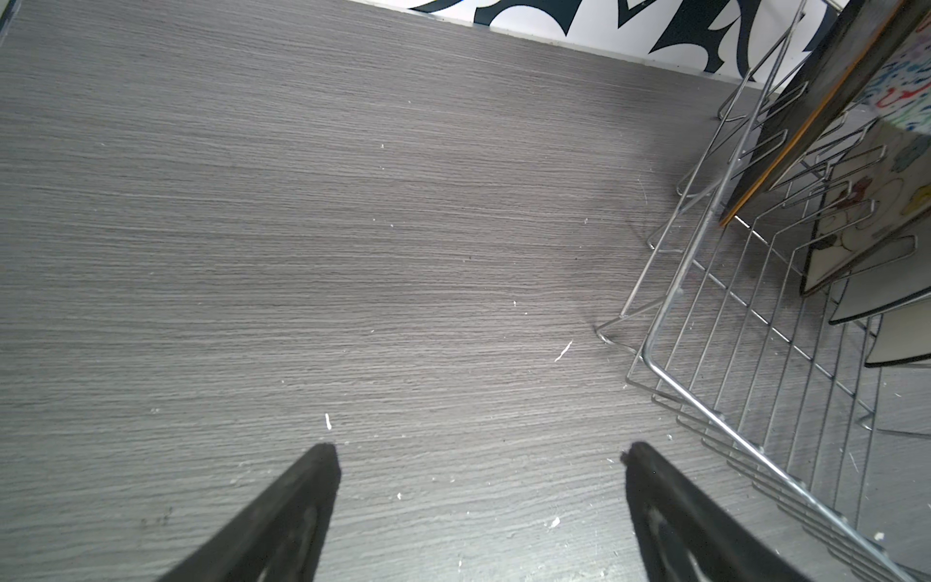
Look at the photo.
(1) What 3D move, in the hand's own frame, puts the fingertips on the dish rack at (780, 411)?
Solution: 29.0cm to the right; 15.5cm down; 15.8cm forward
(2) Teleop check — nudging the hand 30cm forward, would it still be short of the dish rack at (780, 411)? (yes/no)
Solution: no
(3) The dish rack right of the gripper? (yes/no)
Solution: yes
